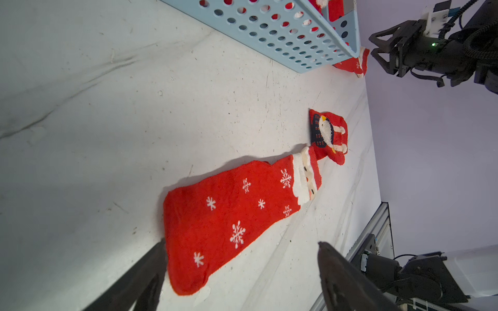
Which vertical adjustment, up or down in the camera picture, aims the jaws straight at the blue basket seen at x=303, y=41? Reply in plain English. -> Aiming the end effector at the blue basket requires, in the camera image, a move up.
State the lateral offset of the blue basket with respect to the gripper tips. Reply in plain English. -> Taken left-right from the claw, the blue basket is located 6.7 centimetres right.
What's the depth to the blue basket? Reply in plain English. -> From where the picture was taken, the blue basket is about 20.2 centimetres away.
How far apart are the jaw tips and the snowflake sock seen at x=220, y=212? Reply in plain English. -> The snowflake sock seen at x=220, y=212 lies roughly 7.6 centimetres from the fingertips.
